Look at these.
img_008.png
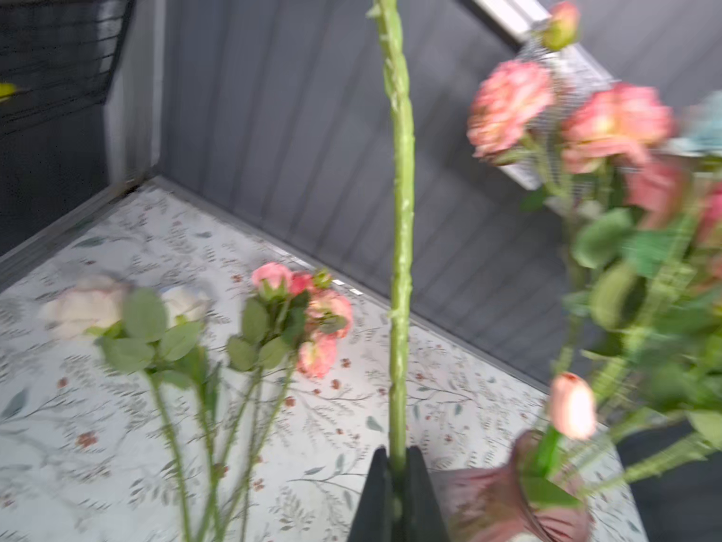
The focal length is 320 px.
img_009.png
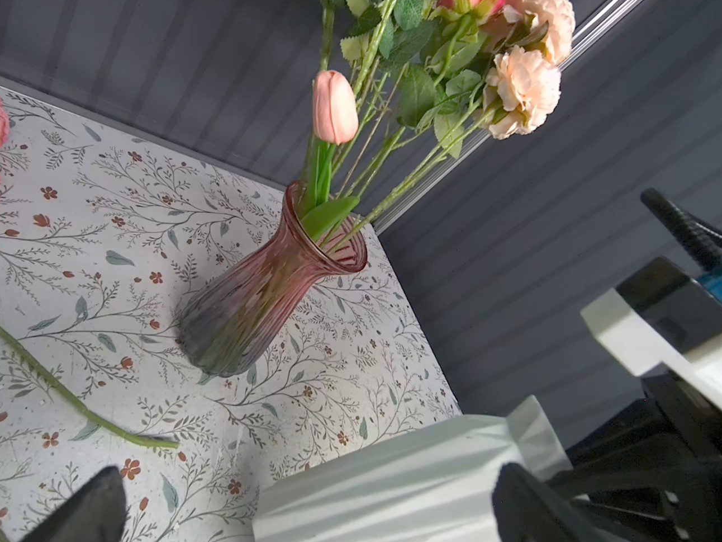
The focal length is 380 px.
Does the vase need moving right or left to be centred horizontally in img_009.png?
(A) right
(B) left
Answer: (A)
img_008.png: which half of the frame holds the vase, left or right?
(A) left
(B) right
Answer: (B)
